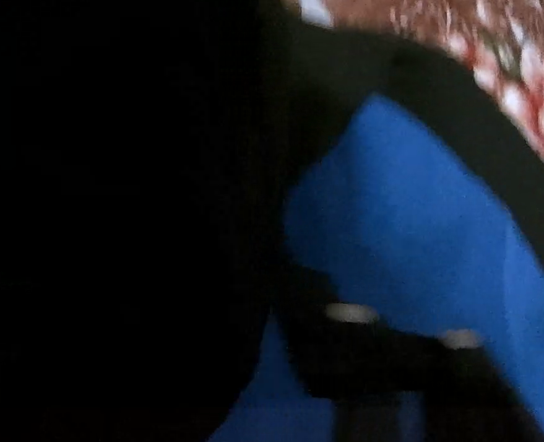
the spot at pixel (500, 90) distance from lens	10.9 inches
farther object (the spot at pixel (449, 73) | the spot at pixel (510, 82))	The spot at pixel (510, 82)
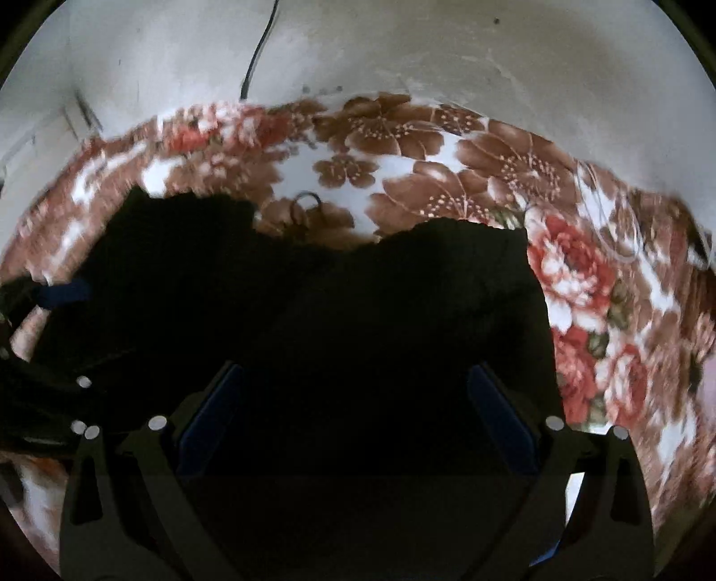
the spot at pixel (482, 282) distance from lens	6.9 inches
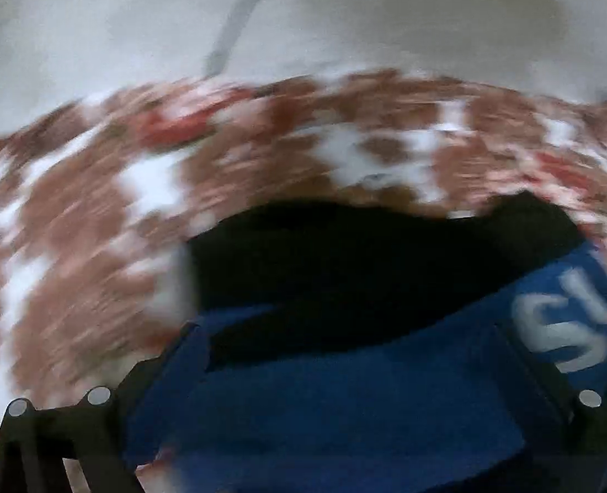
the spot at pixel (116, 202) distance from lens	15.0 inches
